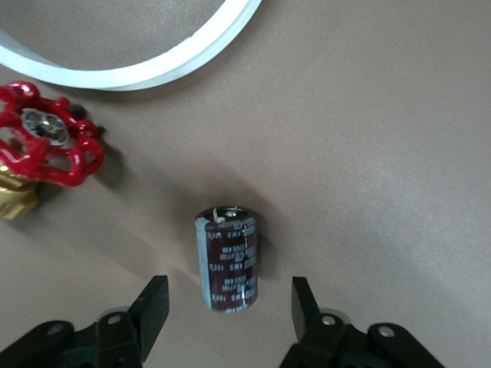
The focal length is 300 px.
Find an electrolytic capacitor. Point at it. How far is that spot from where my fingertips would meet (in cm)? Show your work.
Where the fingertips would meet: pixel (229, 299), depth ≈ 16.4 cm
Electrolytic capacitor: pixel (229, 258), depth ≈ 14.0 cm
Ahead = object depth − fingertip depth = 14.0 − 16.4 = -2.4 cm
Right of the fingertips ≈ 0.1 cm
Down from the fingertips ≈ -2.9 cm
Total distance = √(ahead² + right² + down²) = √((-2.4)² + 0.1² + (-2.9)²) = 3.8 cm
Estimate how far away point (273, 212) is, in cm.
16.3
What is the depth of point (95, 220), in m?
0.164
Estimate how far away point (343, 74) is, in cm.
14.5
